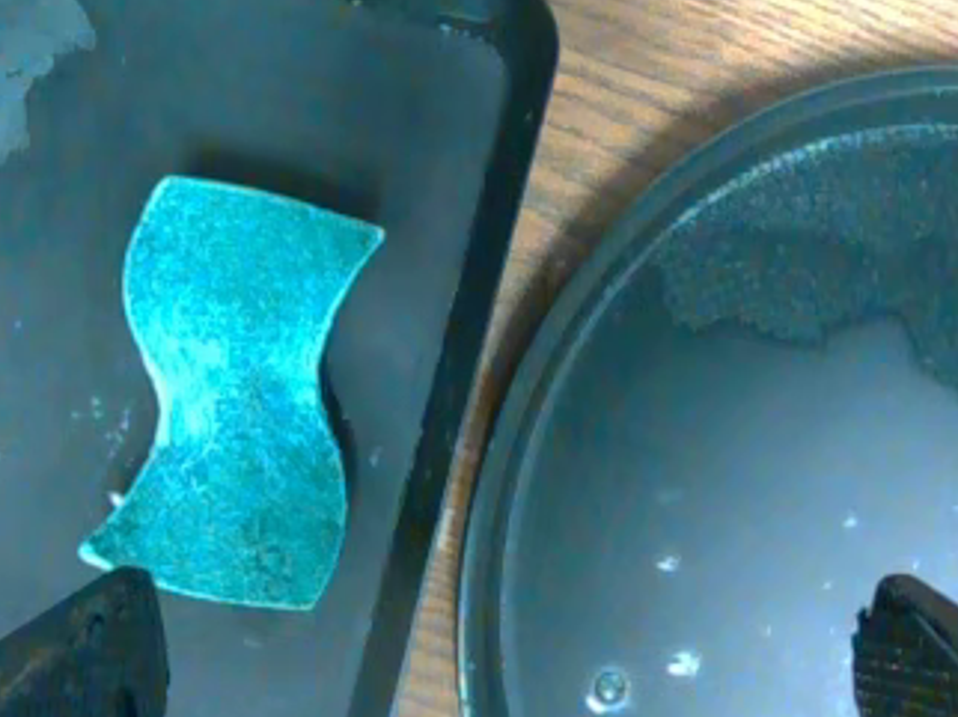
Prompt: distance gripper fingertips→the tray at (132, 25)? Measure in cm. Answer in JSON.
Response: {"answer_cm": 27.0}

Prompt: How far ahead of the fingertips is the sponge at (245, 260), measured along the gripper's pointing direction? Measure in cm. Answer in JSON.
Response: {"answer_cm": 17.9}

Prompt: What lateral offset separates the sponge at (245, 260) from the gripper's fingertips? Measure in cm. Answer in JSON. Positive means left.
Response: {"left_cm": 7.6}

